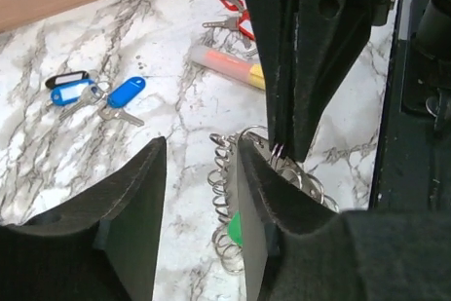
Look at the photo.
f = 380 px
Are my finger tips less than 10 cm off from the key at (93, 94)? Yes or no? no
Is the small tube further left than the gripper is? Yes or no? no
Distance the end effector must still advance to draw level with the small tube? Reply in plain English. Estimated 19.7 cm.
